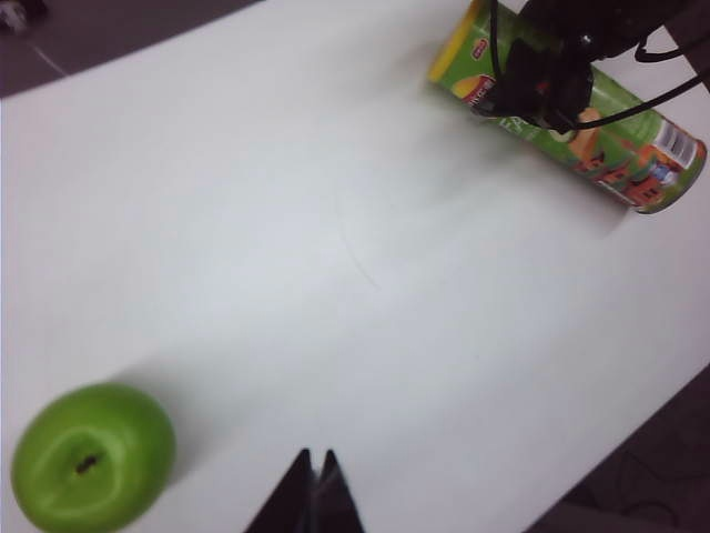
Q1. Taking depth into account, what's the distance between point (x=528, y=496) and point (x=560, y=254)?
A1. Just about 7 in.

Q2. Which one's nearer, point (x=528, y=496) or point (x=659, y=230)?
A2. That's point (x=528, y=496).

Q3. Say which is more distant from the camera: point (x=16, y=347) or point (x=56, y=474).
A3. That would be point (x=16, y=347).

Q4. Can you tell how far point (x=560, y=254) is from the camera?
A4. Somewhere near 16 in.

Q5. Could you tell me how far apart point (x=16, y=347) and point (x=322, y=504) really are?
A5. Roughly 13 in in a straight line.

Q6. hey which is further back, point (x=322, y=504) or point (x=383, y=227)
A6. It would be point (x=383, y=227).

Q7. Measure point (x=56, y=474) to point (x=383, y=227), straight line.
A7. Approximately 10 in.

